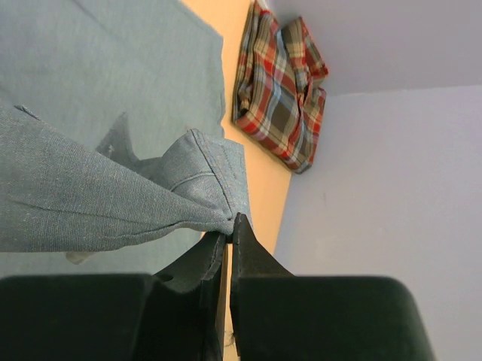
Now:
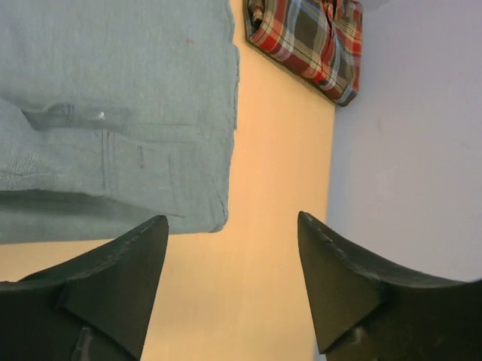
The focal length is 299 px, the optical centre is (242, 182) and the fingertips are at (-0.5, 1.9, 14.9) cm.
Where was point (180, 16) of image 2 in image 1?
[183, 107]
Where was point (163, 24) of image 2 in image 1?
[169, 113]
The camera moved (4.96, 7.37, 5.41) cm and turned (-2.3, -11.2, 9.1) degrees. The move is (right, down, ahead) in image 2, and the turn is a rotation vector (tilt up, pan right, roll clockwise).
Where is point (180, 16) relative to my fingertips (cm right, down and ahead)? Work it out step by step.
Same point in image 1: (183, 107)
Lens distortion: small
With the camera's turn undone = (183, 107) rotated by (2.3, 11.2, -9.1) degrees = (230, 102)
Disparity in y = 102 - 16 = 86 px
Pixels from centre = 102 - 182 = -80 px
Depth = (focal length · move down - pixels from centre · move ahead) / disparity = (299 · 7.37 - (-80) · 5.41) / 86 = (2203.63 - (-432.8)) / 86 = 2636.43 / 86 = 30.7 cm
Right of the camera ≈ -6.4 cm
Down from the camera ≈ -17.3 cm
From the fingertips = (right, down, depth) - fingertips = (-6.4, -17.3, 30.7) - (-0.5, 1.9, 14.9) = (-5.9, -19.2, 15.8) cm
Is that point where the fingertips would close? no
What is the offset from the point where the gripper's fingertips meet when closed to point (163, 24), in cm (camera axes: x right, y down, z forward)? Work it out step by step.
Same point in image 1: (169, 113)
Lens distortion: small
With the camera's turn undone = (169, 113) rotated by (2.3, 11.2, -9.1) degrees = (218, 110)
Disparity in y = 110 - 24 = 86 px
Pixels from centre = 110 - 182 = -72 px
Depth = (focal length · move down - pixels from centre · move ahead) / disparity = (299 · 7.37 - (-72) · 5.41) / 86 = (2203.63 - (-389.52)) / 86 = 2593.15 / 86 = 30.2 cm
Right of the camera ≈ -8.0 cm
Down from the camera ≈ -16.3 cm
From the fingertips = (right, down, depth) - fingertips = (-8.0, -16.3, 30.2) - (-0.5, 1.9, 14.9) = (-7.5, -18.2, 15.3) cm
Is that point where the fingertips would close? no
